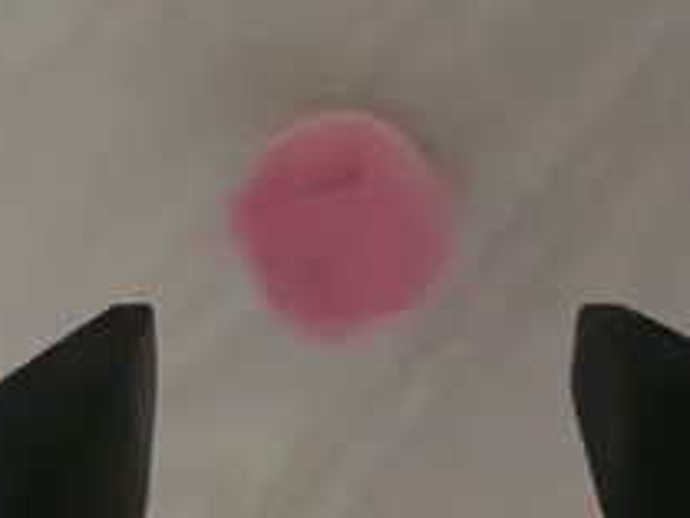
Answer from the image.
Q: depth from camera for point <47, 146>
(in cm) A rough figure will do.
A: 17cm
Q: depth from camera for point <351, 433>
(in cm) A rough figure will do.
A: 18cm
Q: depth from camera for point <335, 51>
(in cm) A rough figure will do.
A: 16cm
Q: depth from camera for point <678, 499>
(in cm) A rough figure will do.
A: 9cm
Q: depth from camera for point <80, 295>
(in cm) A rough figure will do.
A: 18cm
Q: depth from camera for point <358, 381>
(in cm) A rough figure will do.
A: 18cm
